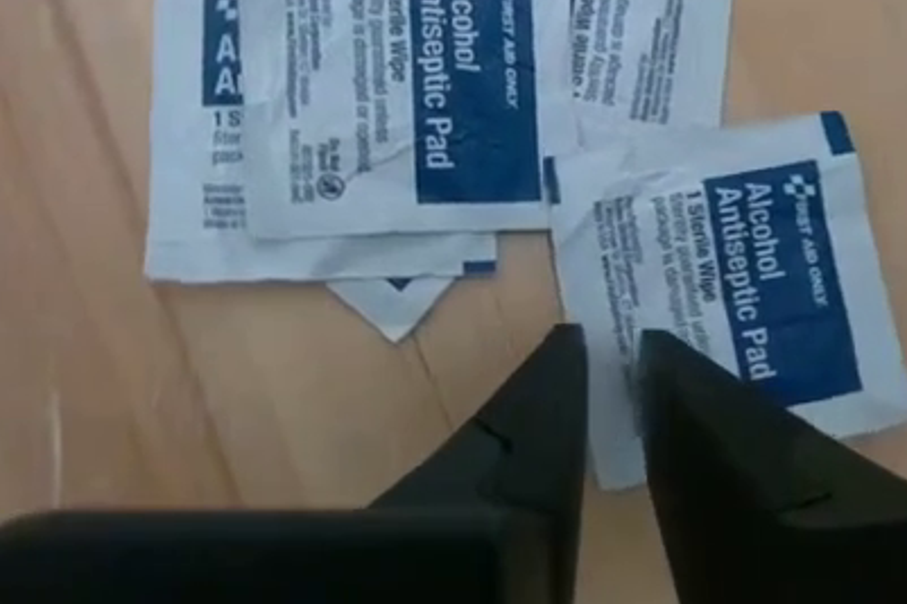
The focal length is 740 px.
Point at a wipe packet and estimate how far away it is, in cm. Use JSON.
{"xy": [715, 252], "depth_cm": 11.4}
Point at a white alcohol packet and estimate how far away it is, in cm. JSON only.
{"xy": [204, 249], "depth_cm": 10.4}
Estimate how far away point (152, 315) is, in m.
0.10
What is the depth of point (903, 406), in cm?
11.5
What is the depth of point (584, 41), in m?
0.12
